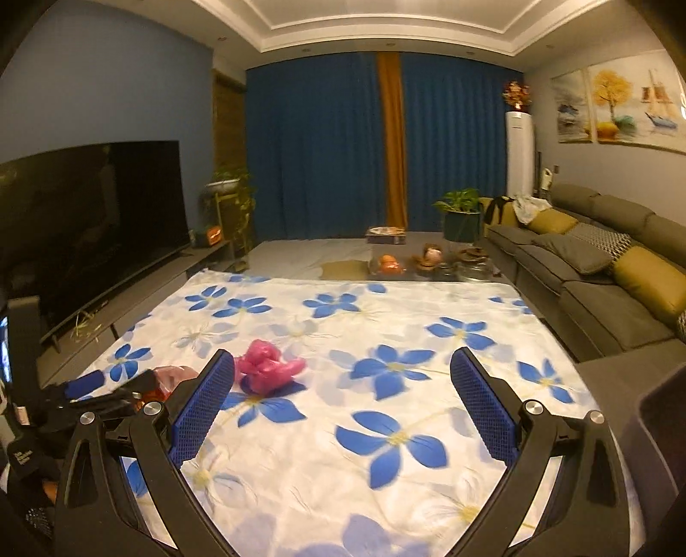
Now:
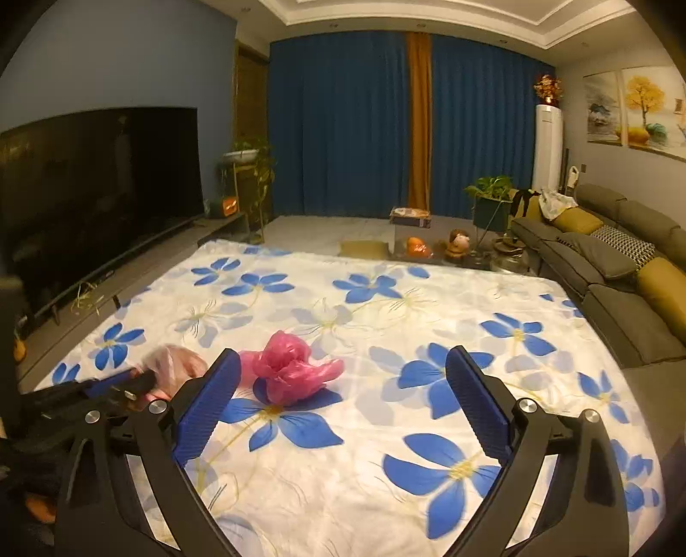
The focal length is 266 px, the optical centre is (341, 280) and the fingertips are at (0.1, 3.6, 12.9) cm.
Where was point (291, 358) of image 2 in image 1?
[265, 357]
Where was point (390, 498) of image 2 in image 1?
[340, 457]
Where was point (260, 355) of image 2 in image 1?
[243, 357]
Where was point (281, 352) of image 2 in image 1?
[258, 353]
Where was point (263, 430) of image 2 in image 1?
[248, 413]
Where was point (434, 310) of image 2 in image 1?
[386, 318]
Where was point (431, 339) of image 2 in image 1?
[380, 341]
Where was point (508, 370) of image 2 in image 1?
[446, 363]
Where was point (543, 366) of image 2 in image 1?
[481, 358]
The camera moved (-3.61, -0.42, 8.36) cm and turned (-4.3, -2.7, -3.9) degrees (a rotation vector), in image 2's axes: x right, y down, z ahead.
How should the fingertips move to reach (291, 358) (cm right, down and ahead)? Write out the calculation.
In image 1: (265, 357)
Lens distortion: too large to triangulate
Estimated depth ≈ 20.7 cm
Right of the camera ≈ -4.1 cm
Down from the camera ≈ 6.3 cm
From the fingertips = (right, down, depth) - fingertips = (-4.1, 6.3, 20.7) - (0.1, 3.6, 12.9) = (-4.2, 2.7, 7.8) cm
Between the fingers? no
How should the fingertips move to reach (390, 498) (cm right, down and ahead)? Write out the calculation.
In image 1: (340, 457)
Lens distortion: too large to triangulate
Estimated depth ≈ 13.8 cm
Right of the camera ≈ 3.5 cm
Down from the camera ≈ 15.3 cm
From the fingertips = (right, down, depth) - fingertips = (3.5, 15.3, 13.8) - (0.1, 3.6, 12.9) = (3.4, 11.7, 0.9) cm
Between the fingers? no
